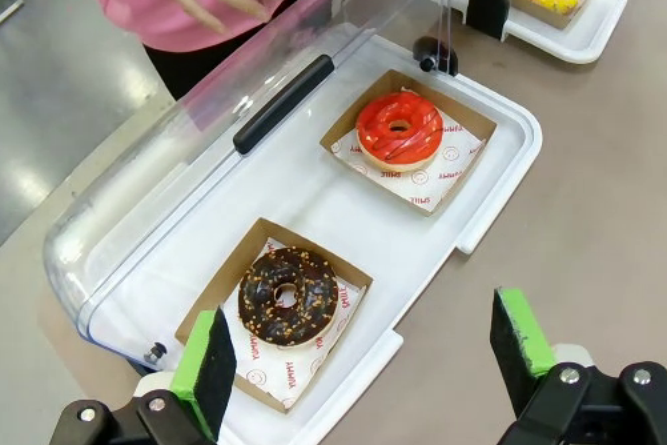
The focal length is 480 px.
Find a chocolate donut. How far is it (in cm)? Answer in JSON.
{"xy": [290, 325], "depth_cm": 40.3}
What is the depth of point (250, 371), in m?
0.409
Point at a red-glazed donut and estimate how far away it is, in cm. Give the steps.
Position in the image: (400, 125)
Edges: (358, 131), (442, 131)
Size in the image = 442 - 358 = 84 px
True size ≈ 8.8 cm
Depth = focal length · true size / size in the image = 480 · 8.8 / 84 = 50.3 cm
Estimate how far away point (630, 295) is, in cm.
41.4
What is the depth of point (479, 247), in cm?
46.0
